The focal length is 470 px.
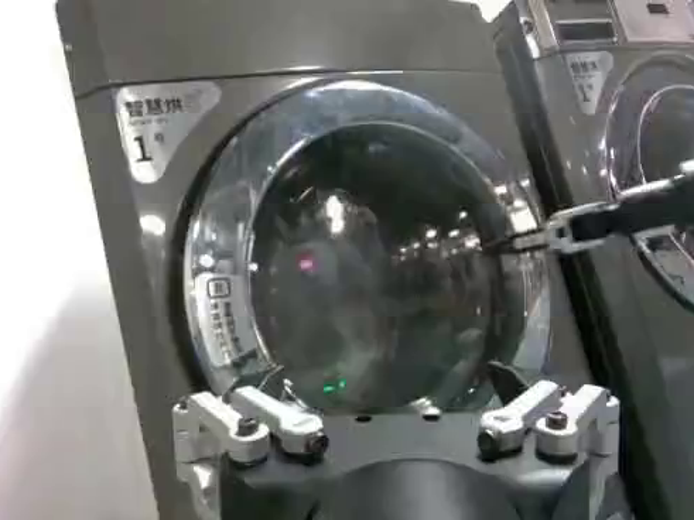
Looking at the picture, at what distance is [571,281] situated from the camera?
83.4 centimetres

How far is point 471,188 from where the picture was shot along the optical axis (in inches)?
27.60

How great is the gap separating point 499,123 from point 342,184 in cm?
30.9

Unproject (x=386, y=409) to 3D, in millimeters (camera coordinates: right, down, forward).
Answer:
(57, 210, 654)

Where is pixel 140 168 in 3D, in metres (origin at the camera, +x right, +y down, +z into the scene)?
(-0.249, -0.110, 0.578)

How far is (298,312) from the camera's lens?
0.65 meters

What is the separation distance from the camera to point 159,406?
1.778ft

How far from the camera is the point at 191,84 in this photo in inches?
24.05

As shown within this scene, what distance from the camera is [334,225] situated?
0.69 metres

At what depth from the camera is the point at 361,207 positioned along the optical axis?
710 millimetres

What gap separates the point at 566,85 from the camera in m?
0.86

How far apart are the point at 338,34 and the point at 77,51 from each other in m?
0.35

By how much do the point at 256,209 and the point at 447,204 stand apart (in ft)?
0.96

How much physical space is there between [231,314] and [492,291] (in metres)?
0.38

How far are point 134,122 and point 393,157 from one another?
0.34 meters

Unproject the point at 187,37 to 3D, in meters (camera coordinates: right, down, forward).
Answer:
(-0.208, -0.292, 0.623)

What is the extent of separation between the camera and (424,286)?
0.70 metres

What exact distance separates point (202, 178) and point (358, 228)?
0.23m
